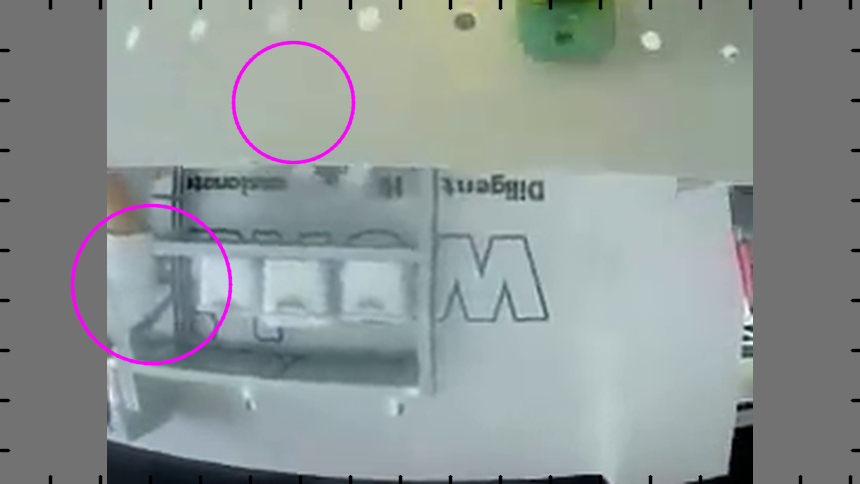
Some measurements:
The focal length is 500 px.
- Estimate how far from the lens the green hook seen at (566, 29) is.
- In camera coordinates, the green hook seen at (566, 29) has a depth of 0.11 metres.
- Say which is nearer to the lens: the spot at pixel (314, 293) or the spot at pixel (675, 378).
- Of the spot at pixel (314, 293) and the spot at pixel (675, 378), nearest the camera position is the spot at pixel (314, 293).
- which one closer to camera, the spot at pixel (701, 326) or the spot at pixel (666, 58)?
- The spot at pixel (701, 326) and the spot at pixel (666, 58) differ in depth, and the closer of them is the spot at pixel (666, 58).
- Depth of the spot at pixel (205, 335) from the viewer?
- The depth of the spot at pixel (205, 335) is 2.65 metres.
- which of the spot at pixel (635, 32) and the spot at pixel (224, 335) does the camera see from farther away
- Between the spot at pixel (635, 32) and the spot at pixel (224, 335), the object deeper in the scene is the spot at pixel (224, 335).
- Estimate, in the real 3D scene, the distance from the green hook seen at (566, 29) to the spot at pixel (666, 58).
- In the real scene, the green hook seen at (566, 29) and the spot at pixel (666, 58) are separated by 0.03 metres, point to point.
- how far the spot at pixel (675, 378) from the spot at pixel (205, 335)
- The distance separating the spot at pixel (675, 378) and the spot at pixel (205, 335) is roughly 2.63 metres.
